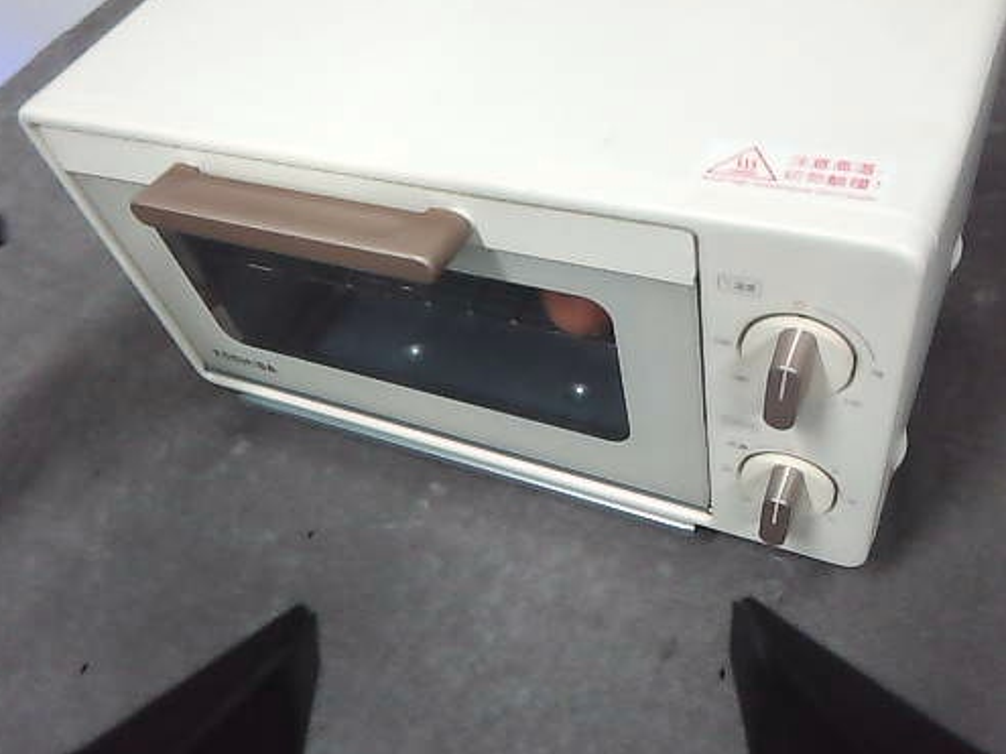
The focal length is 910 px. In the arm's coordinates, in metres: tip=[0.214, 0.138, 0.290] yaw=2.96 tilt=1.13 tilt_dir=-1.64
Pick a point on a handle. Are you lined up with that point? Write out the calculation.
Handle: at (395, 242)
Going straight down, the gripper lands: below the picture
Error right in the picture ≈ -0.059 m
Error up in the picture ≈ 0.186 m
Picture right, in the arm's axes = (cos(yaw), sin(yaw)) = (cos(2.96), sin(2.96)) = (-0.984, 0.181)
Picture up, in the arm's axes = (-sin(yaw), cos(yaw)) = (-0.181, -0.984)
Move = error right · picture right + error up · picture up = -0.059 · (-0.984, 0.181) + 0.186 · (-0.181, -0.984) = (0.024, -0.194) m
New position = tip + move = (0.214, 0.138) + (0.024, -0.194) = (0.238, -0.056) m
Length of the move = √(0.024² + (-0.194)²) = 0.195 m
Lined up (within 0.02 m)? 0.195 ≥ 0.02, so no
